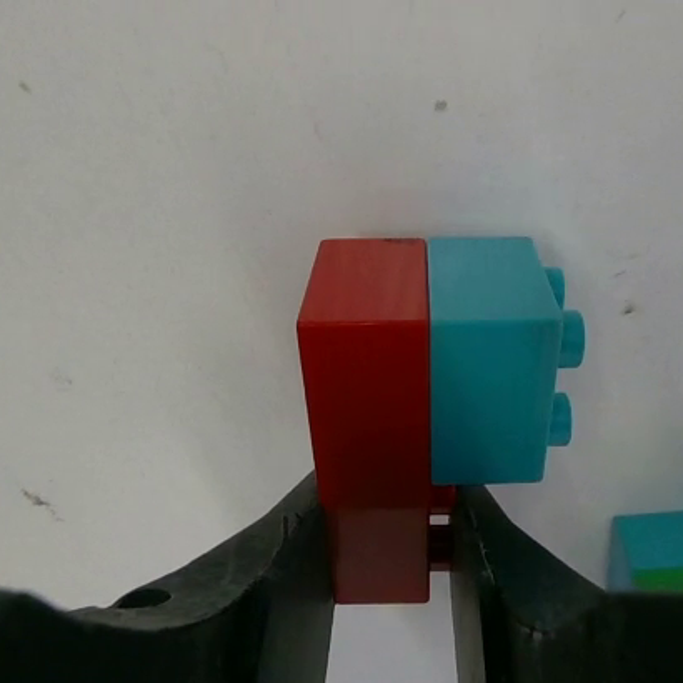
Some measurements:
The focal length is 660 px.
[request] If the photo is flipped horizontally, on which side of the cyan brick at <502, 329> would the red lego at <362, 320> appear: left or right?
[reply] Right.
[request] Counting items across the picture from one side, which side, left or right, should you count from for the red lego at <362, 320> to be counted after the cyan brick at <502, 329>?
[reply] Right.
